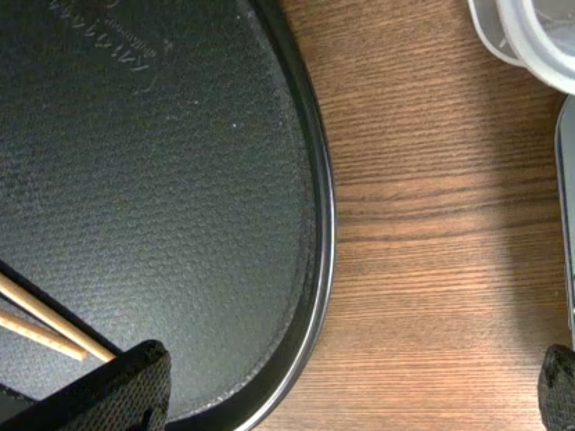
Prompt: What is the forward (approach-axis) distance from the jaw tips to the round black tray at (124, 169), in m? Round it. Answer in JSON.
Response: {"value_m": 0.14}

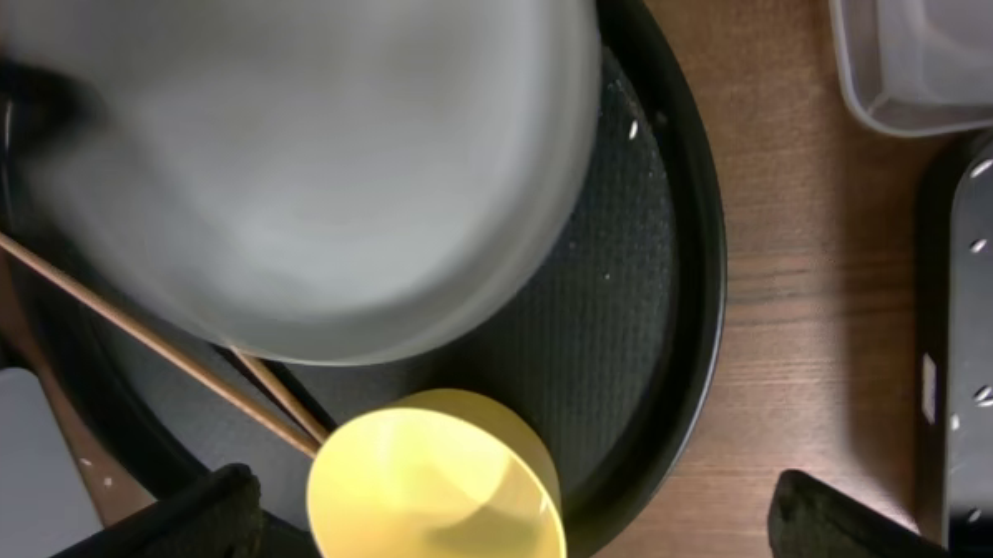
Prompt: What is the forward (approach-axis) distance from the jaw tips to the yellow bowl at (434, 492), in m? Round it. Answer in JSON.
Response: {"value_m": 0.14}

